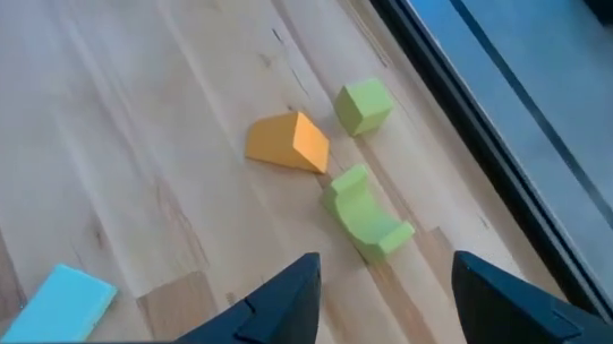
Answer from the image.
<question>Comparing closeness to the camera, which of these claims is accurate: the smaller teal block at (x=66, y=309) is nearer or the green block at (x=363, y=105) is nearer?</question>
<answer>The smaller teal block is nearer</answer>
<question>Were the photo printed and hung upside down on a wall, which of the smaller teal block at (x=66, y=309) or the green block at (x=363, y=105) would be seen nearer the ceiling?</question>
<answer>The smaller teal block</answer>
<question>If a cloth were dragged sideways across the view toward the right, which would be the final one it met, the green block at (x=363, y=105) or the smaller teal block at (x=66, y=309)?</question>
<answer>The green block</answer>
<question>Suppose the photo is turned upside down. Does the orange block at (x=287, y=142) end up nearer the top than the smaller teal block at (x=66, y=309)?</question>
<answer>No</answer>
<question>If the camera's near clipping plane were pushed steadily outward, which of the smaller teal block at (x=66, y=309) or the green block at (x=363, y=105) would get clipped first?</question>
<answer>The smaller teal block</answer>
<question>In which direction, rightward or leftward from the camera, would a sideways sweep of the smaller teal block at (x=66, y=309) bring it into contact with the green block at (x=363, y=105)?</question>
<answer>Rightward</answer>
